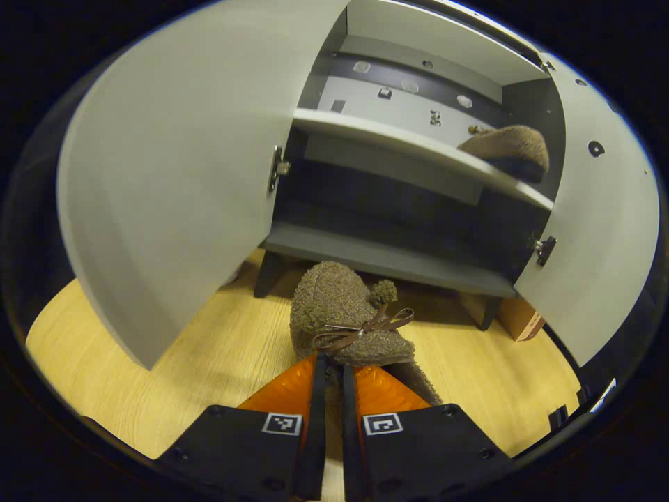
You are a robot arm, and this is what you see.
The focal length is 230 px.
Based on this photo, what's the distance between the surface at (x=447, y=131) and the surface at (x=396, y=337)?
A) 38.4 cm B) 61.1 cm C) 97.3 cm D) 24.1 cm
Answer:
B
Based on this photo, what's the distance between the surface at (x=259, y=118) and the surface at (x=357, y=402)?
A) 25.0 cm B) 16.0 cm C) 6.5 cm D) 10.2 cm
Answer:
A
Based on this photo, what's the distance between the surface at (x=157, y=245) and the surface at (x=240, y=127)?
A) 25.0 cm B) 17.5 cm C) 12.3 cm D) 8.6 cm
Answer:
C
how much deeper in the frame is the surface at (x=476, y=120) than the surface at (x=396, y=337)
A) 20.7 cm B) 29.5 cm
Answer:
B
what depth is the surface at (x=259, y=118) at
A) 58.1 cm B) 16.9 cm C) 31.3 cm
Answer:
B
